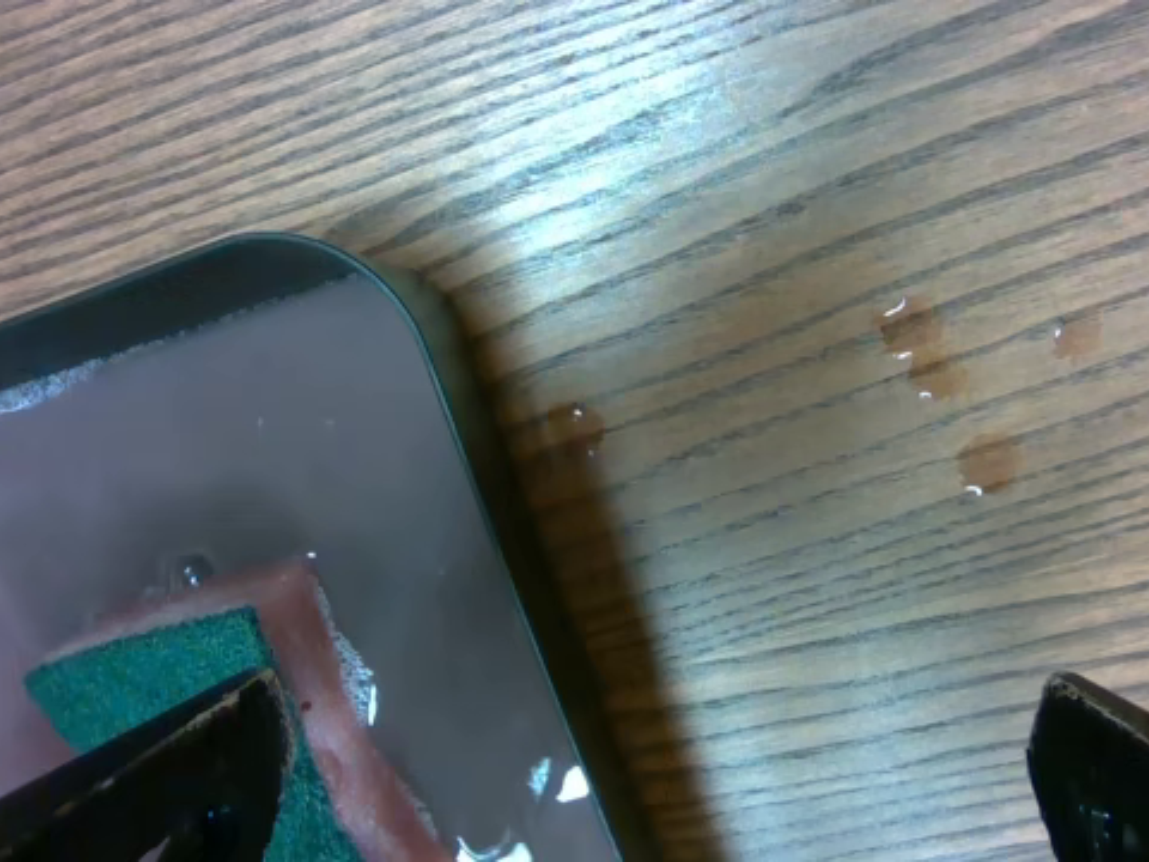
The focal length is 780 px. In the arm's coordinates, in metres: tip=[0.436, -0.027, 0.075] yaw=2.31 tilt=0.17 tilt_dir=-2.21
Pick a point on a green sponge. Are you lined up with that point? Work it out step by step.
Green sponge: pixel (118, 683)
Going straight down, the gripper lands at: (669, 493)
Gap right in the image ≈ -0.116 m
Gap up in the image ≈ -0.037 m
Image right, in the arm's axes = (cos(yaw), sin(yaw)) = (cos(2.31), sin(2.31)) = (-0.674, 0.739)
Image up, in the arm's axes = (-sin(yaw), cos(yaw)) = (-0.739, -0.674)
Move = gap right × image right + gap up × image up = -0.116 × (-0.674, 0.739) + (-0.037) × (-0.739, -0.674) = (0.106, -0.061) m
Goal = tip + move = (0.436, -0.027) + (0.106, -0.061) = (0.542, -0.088) m
Length of the move = √(0.106² + (-0.061)²) = 0.122 m
Lined up (within 0.02 m)? 0.122 ≥ 0.02, so no
